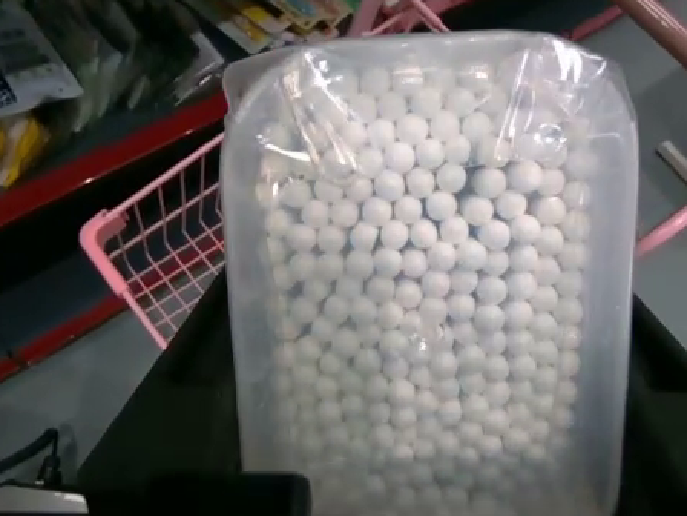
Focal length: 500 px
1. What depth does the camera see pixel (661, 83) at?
1.871 m
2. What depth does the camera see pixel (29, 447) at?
1.008 m
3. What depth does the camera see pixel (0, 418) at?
1.075 m
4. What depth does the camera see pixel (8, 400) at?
1.085 m
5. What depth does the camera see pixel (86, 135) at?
0.771 m
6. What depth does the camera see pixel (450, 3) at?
1.018 m
